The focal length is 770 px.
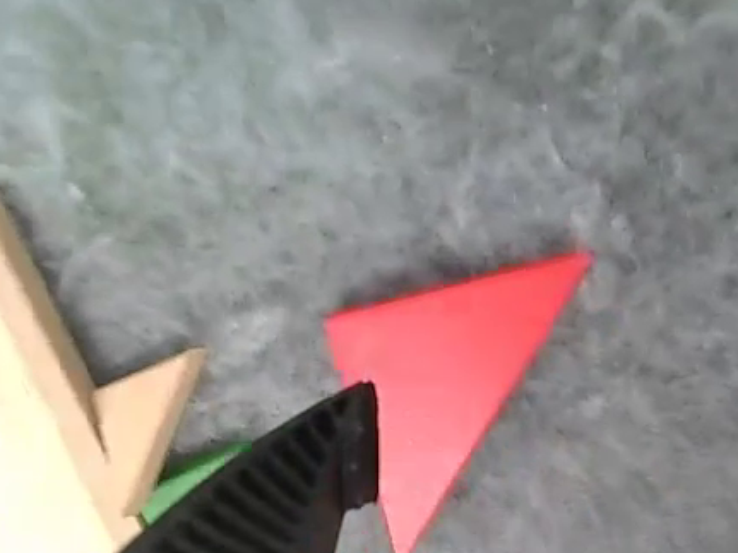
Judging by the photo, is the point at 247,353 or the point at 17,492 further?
the point at 17,492

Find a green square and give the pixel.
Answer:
[185, 475]

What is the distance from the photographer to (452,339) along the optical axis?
0.187 meters

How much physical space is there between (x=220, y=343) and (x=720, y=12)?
0.146 metres

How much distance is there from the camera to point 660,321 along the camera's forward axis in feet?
0.605

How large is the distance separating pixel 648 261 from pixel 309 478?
0.369 feet

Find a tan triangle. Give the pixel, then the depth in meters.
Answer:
(144,416), 0.210 meters

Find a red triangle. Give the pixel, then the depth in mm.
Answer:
[452,363], 188 mm

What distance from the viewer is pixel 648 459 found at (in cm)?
19.2

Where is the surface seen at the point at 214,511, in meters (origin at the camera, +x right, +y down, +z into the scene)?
(-0.019, 0.028, 0.095)

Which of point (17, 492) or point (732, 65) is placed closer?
point (732, 65)

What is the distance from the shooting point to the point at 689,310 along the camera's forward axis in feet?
0.599

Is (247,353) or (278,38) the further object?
(247,353)

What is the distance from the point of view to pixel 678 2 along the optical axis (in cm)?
16.8

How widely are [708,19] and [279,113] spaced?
0.333 feet

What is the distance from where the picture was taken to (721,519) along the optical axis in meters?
0.191

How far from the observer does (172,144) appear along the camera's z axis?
200mm

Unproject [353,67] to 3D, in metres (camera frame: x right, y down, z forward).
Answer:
(-0.004, -0.050, 0.186)

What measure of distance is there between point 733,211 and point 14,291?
0.181 metres

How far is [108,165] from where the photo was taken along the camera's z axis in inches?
8.06
